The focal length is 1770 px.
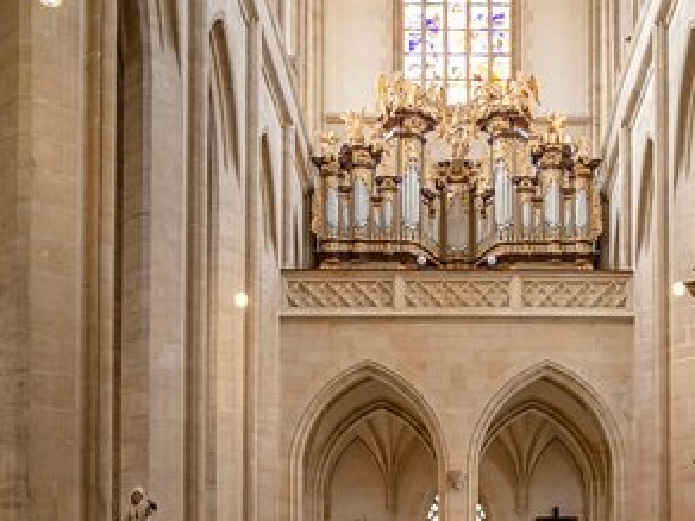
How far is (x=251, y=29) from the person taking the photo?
2777 centimetres

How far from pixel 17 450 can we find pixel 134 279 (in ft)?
17.8

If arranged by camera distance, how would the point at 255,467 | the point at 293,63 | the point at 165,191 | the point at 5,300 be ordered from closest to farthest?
the point at 5,300 → the point at 165,191 → the point at 255,467 → the point at 293,63

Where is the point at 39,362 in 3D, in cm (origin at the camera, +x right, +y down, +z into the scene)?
(-262, 87, 1535)

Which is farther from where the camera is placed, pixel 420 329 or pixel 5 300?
pixel 420 329

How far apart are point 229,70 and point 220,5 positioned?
1740mm

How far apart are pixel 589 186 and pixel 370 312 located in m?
6.52

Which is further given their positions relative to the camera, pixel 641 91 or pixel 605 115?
pixel 605 115

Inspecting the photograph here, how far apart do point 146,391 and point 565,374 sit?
13126mm

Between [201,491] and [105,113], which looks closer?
[105,113]

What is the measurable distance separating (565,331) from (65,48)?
58.6ft

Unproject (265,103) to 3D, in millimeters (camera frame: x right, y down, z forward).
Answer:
(-1365, -2626, 29870)

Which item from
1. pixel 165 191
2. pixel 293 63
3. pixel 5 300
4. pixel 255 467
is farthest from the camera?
pixel 293 63

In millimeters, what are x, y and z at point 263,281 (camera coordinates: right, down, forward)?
(-1391, 355, 29528)

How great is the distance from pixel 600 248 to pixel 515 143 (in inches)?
112

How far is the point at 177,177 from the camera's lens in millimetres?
21568

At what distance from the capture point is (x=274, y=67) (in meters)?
30.9

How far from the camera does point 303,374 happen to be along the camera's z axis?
106 ft

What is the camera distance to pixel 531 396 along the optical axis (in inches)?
1407

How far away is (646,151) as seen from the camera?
1203 inches

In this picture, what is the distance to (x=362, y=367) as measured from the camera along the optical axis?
3229cm

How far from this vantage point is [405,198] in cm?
3677

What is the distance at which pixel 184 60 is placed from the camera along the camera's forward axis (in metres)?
21.5
